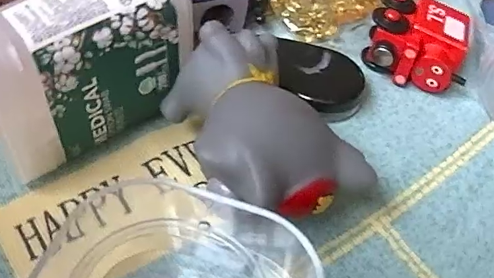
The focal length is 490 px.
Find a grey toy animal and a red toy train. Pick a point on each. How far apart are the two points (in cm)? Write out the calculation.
Grey toy animal: at (263, 147), depth: about 14.2 cm
Red toy train: at (421, 37), depth: about 20.4 cm
Difference in the image plane: about 10.5 cm
Depth difference = 20.4 - 14.2 = 6.2 cm
Distance = sqrt(difference in the image plane^2 + depth difference^2) = sqrt(10.5^2 + 6.2^2) = 12.2 cm
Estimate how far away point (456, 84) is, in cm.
22.0
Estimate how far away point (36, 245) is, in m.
0.17
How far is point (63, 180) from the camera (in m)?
0.19
